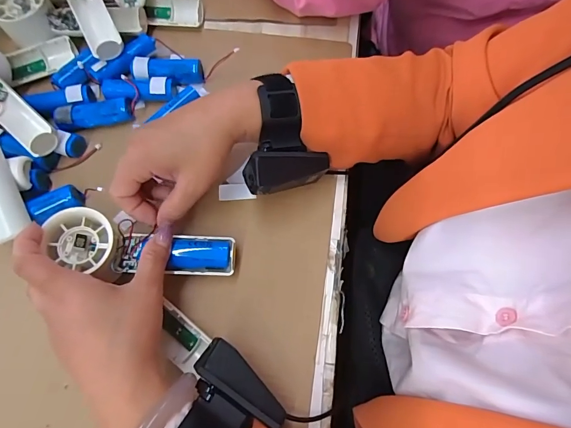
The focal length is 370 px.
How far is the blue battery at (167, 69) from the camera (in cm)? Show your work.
Opposite edges: (130, 70), (203, 72)
Real size ≈ 7.8 cm
Size in pixels = √((203 − 130)² + (72 − 70)²) = 73 px
Distance = focal length × real size / size in pixels = 370 × 7.8 / 73 = 39.5 cm
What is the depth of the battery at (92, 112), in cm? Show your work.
Opposite edges: (51, 120), (132, 109)
Real size ≈ 8.2 cm
Size in pixels = √((132 − 51)² + (120 − 109)²) = 82 px
Distance = focal length × real size / size in pixels = 370 × 8.2 / 82 = 37.0 cm
